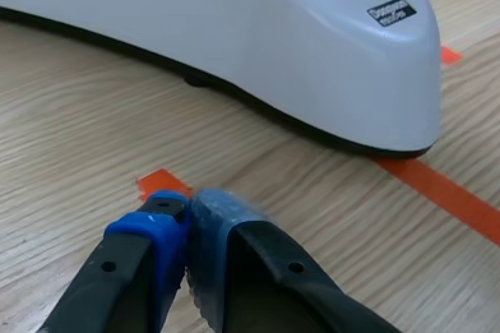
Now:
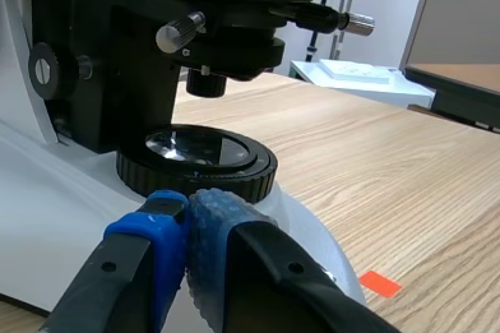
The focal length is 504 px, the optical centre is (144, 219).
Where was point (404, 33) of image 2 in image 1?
out of view
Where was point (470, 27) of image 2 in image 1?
out of view
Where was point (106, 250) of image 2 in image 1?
on the gripper
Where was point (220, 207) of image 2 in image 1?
on the gripper
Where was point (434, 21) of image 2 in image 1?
out of view
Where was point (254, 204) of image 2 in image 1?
out of view
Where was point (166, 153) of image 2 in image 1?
out of view
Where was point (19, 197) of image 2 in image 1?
out of view
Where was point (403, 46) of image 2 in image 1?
out of view
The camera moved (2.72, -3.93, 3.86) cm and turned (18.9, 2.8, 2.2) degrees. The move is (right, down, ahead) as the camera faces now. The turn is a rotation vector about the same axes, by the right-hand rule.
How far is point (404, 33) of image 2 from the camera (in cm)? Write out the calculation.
Same point in image 1: out of view, so can't triangulate
Depth by eye ≈ 267.1 cm
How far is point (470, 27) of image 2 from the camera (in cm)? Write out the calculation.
Same point in image 1: out of view, so can't triangulate
Depth by eye ≈ 231.3 cm
